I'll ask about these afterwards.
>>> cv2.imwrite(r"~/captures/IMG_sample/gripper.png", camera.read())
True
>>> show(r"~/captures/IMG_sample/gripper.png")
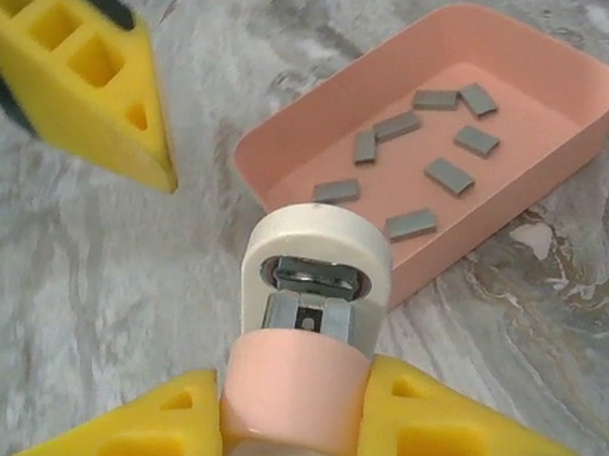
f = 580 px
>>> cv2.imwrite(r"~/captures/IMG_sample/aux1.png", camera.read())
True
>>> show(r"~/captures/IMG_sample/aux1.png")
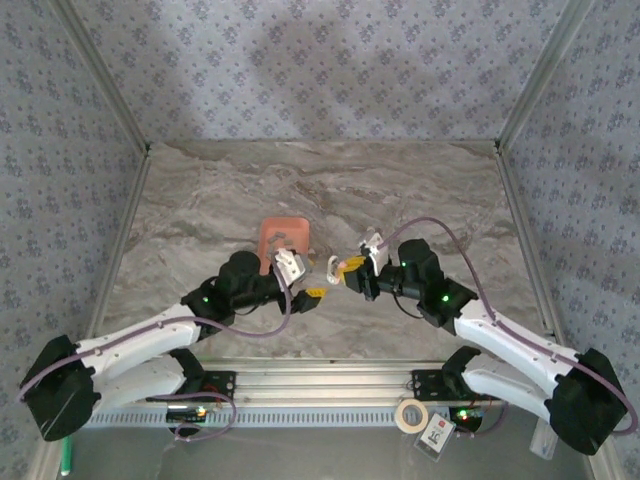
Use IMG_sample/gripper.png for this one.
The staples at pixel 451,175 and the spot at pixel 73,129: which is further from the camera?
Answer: The staples at pixel 451,175
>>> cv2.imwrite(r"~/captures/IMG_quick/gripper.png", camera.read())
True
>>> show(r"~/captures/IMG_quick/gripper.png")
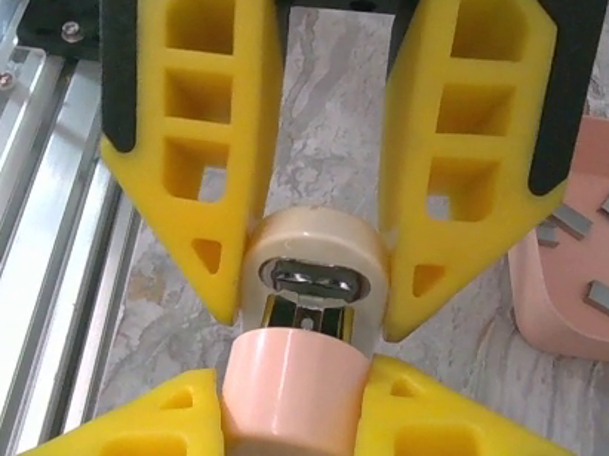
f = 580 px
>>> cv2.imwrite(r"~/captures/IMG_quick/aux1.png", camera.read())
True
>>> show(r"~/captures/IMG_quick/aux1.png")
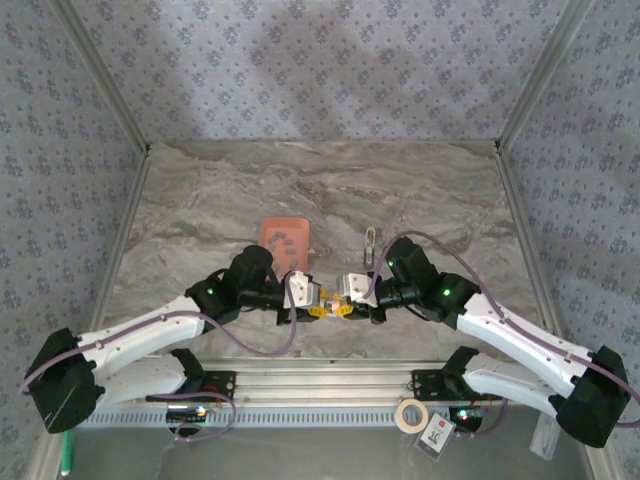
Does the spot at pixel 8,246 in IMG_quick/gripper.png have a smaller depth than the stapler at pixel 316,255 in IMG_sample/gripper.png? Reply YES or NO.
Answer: NO
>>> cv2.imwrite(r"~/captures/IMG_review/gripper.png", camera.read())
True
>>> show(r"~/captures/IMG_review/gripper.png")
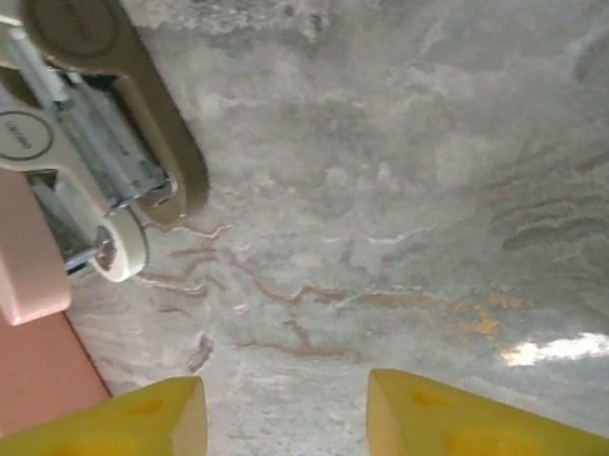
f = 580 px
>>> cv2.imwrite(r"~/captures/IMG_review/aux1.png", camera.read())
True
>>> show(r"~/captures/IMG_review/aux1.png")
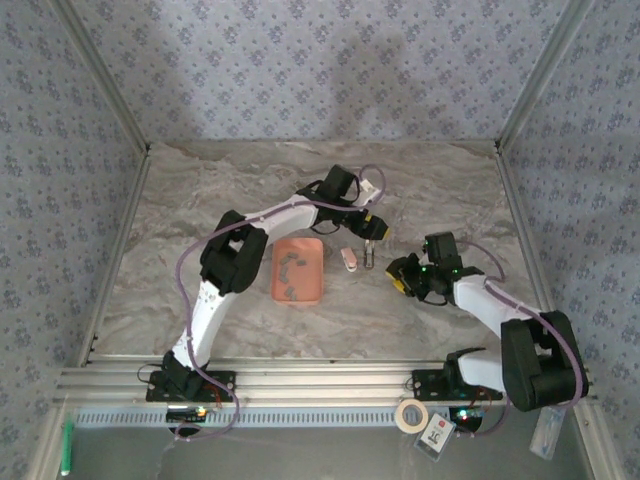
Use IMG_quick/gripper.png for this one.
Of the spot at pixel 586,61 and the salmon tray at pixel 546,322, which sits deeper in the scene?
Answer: The salmon tray at pixel 546,322
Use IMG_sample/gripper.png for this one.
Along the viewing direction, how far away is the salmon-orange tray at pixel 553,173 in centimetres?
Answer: 29.2 cm
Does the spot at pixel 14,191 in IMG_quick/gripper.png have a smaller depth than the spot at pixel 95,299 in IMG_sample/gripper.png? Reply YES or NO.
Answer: YES
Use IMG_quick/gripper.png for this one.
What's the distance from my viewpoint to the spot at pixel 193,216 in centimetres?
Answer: 9.5 cm
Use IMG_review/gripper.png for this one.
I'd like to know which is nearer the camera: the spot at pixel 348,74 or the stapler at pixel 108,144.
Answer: The spot at pixel 348,74
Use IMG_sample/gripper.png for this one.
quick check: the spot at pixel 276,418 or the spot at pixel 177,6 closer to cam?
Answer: The spot at pixel 276,418
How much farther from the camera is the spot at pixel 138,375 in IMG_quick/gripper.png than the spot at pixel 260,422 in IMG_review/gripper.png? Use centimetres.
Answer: 8.5 cm
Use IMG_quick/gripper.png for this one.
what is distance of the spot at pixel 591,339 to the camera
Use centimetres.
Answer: 26.4 cm
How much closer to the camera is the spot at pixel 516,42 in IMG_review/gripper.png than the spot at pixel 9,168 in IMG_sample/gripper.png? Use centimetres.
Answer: 37.4 cm
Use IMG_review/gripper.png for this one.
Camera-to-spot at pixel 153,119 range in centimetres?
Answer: 13.7 cm
